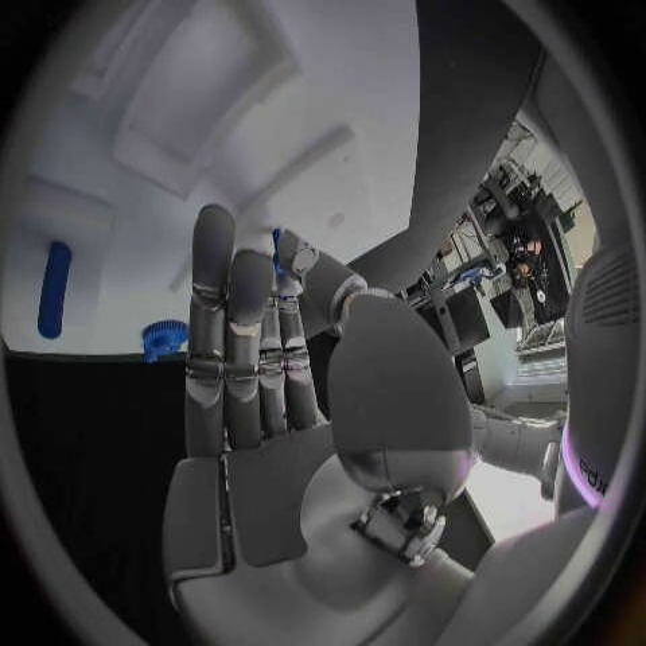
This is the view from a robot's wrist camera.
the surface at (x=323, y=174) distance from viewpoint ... 4 inches
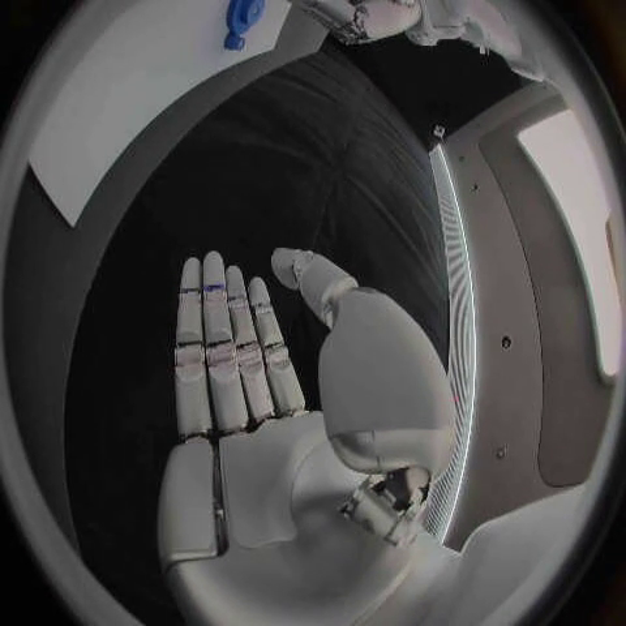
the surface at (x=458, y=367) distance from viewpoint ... 43 inches
